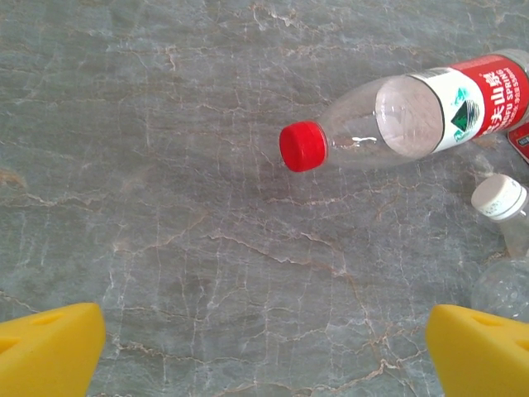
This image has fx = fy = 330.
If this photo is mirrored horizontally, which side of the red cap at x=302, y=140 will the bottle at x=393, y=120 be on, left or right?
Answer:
Left.
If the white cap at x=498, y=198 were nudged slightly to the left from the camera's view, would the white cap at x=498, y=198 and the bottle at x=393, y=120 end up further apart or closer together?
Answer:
Closer together.
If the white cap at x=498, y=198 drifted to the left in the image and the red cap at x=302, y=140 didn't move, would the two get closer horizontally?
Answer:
Yes.
